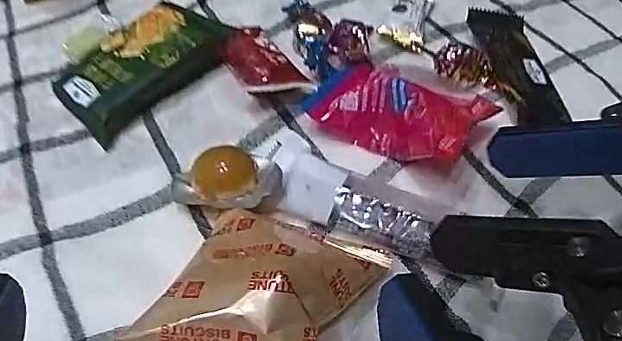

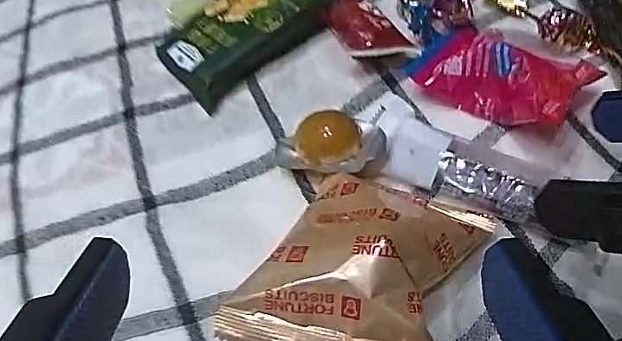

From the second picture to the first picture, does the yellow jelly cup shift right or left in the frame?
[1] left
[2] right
[1] left
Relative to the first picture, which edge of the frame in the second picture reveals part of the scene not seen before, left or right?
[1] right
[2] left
[2] left
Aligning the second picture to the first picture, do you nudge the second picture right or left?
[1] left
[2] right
[1] left
